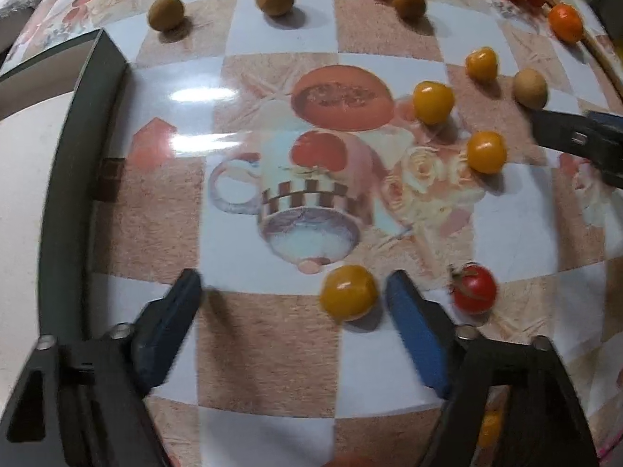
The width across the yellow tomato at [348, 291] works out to 1 inch.
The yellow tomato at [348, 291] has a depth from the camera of 4 inches.
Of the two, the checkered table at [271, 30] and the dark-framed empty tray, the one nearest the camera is the dark-framed empty tray.
